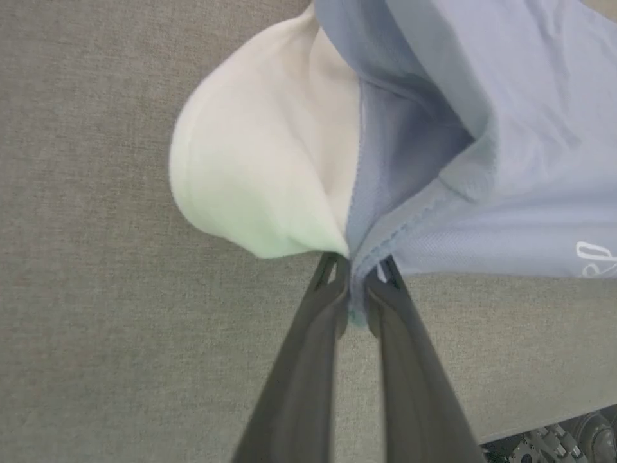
[request] i need the depth for the point at (138, 242)
Roughly is fine.
[reply] ~0.16 metres
[request] Depth reading at the point at (134, 363)? Roughly is fine.
[reply] ~0.15 metres
[request] Estimate, in the real 3D scene, the distance from the point at (538, 413) to the point at (123, 79). Roughly is fine.
[reply] ~0.34 metres
